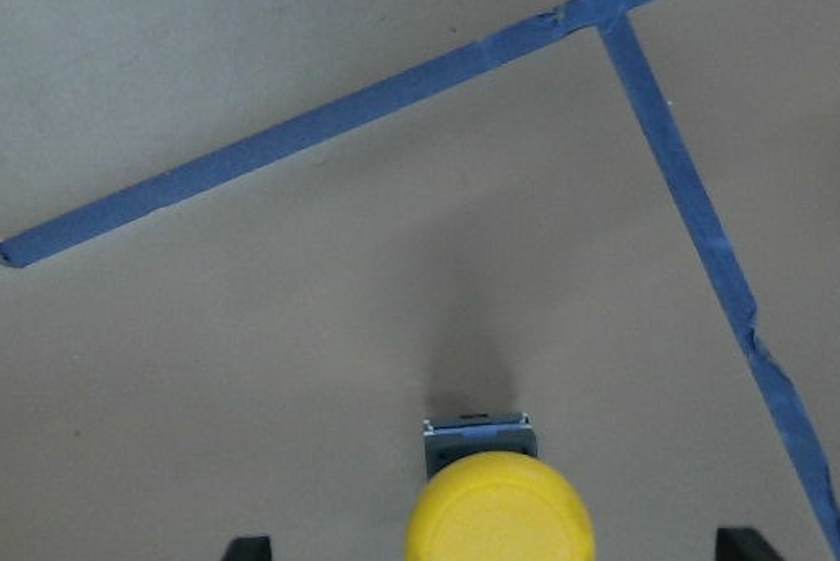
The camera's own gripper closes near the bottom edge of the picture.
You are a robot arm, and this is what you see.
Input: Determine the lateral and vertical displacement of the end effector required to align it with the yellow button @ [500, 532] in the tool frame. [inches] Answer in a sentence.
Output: The in-plane displacement between the gripper axis and the yellow button @ [500, 532] amounts to 0.1 in right and 0.3 in up.
